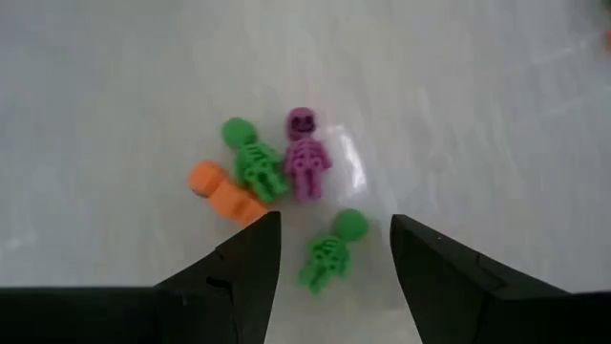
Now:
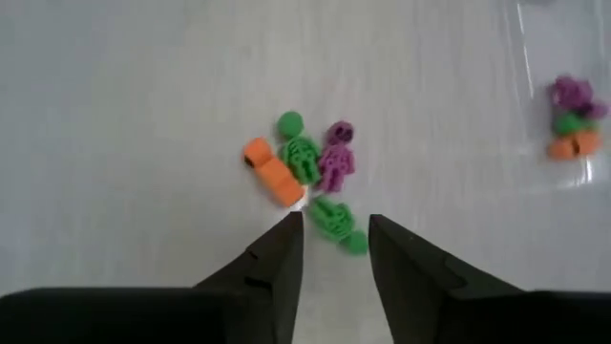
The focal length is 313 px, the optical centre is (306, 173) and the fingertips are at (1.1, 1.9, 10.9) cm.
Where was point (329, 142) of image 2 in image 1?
[291, 138]
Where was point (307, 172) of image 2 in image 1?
[267, 186]
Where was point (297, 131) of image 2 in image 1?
[245, 138]
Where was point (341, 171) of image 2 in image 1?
[315, 169]
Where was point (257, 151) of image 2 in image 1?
[202, 177]
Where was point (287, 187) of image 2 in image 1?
[243, 212]
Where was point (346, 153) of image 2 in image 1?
[314, 146]
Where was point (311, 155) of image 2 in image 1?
[267, 163]
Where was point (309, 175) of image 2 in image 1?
[270, 189]
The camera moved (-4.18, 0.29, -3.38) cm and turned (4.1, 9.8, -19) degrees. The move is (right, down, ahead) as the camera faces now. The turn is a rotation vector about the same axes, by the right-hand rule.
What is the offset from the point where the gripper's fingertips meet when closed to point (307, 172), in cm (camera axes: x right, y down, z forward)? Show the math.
In image 1: (267, 186)
Lens distortion: small
Without the rotation = (267, 186) rotated by (-4.1, -9.8, 19) degrees = (206, 186)
Disparity in x = 206 - 307 = -101 px
Pixels from centre = 206 - 306 = -100 px
Depth = (focal length * move right - pixels from centre * move ahead) / disparity = (313 * (-4.18) - (-100) * (-3.38)) / (-101) = (-1308.34 - 338) / (-101) = -1646.34 / (-101) = 16.3 cm
Right of the camera = (x - centre x) * depth / focal length = (307 - 306) * 16.3 / 313 = 0.1 cm
Down from the camera = (y - centre y) * depth / focal length = (172 - 173) * 16.3 / 313 = -0.1 cm
Offset = (right, down, depth) - fingertips = (0.1, -0.1, 16.3) - (1.1, 1.9, 10.9) = (-1.0, -2.0, 5.4) cm
Between the fingers? no
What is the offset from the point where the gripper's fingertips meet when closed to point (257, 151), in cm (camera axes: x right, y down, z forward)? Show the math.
In image 1: (202, 177)
Lens distortion: small
Without the rotation = (202, 177) rotated by (-4.1, -9.8, 19) degrees = (140, 154)
Disparity in x = 140 - 257 = -117 px
Pixels from centre = 140 - 306 = -166 px
Depth = (focal length * move right - pixels from centre * move ahead) / disparity = (313 * (-4.18) - (-166) * (-3.38)) / (-117) = (-1308.34 - 561.08) / (-117) = -1869.42 / (-117) = 16.0 cm
Right of the camera = (x - centre x) * depth / focal length = (257 - 306) * 16.0 / 313 = -2.5 cm
Down from the camera = (y - centre y) * depth / focal length = (151 - 173) * 16.0 / 313 = -1.1 cm
Offset = (right, down, depth) - fingertips = (-2.5, -1.1, 16.0) - (1.1, 1.9, 10.9) = (-3.6, -3.0, 5.1) cm
Between the fingers? no
